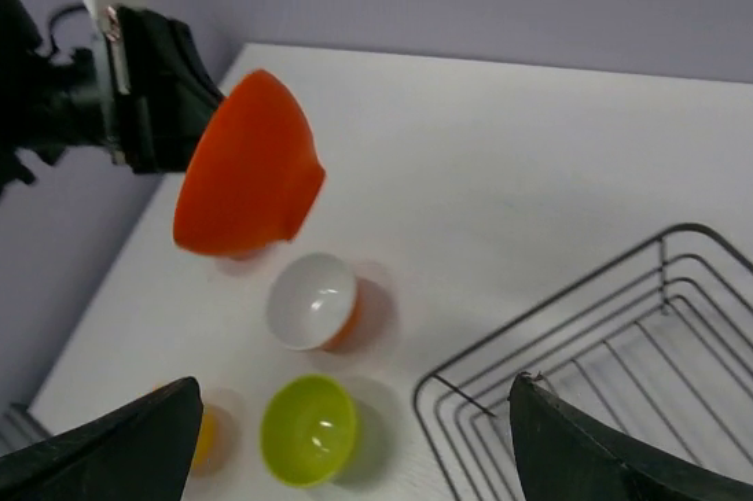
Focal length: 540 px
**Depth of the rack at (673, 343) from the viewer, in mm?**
Approximately 455 mm.

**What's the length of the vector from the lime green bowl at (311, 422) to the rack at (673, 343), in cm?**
The distance is about 35.1 cm.

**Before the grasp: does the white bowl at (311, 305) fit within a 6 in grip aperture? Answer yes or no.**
Yes

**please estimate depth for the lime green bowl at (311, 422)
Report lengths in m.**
Around 0.569 m.

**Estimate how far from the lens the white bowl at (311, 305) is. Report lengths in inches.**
Its depth is about 25.2 in.

